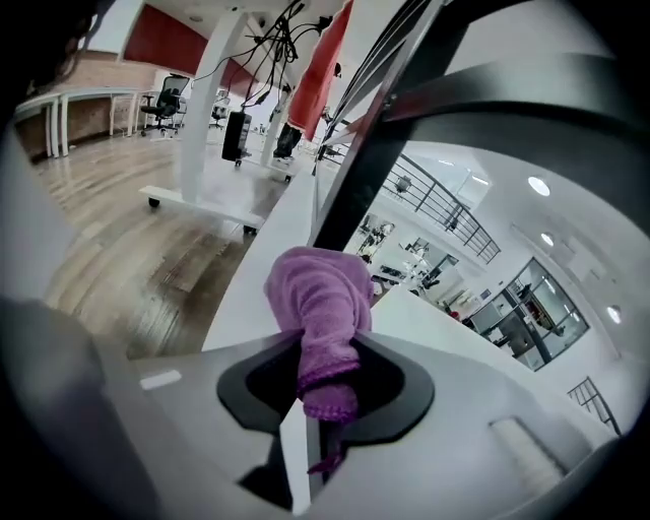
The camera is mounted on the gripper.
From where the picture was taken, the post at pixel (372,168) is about 13.3 centimeters away.
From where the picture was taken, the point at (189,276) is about 33.0 centimeters away.
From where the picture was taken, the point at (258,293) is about 28.8 centimeters away.
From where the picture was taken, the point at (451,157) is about 414.6 centimeters away.
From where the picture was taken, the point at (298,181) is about 103.9 centimeters away.
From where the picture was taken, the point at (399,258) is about 428.5 centimeters away.
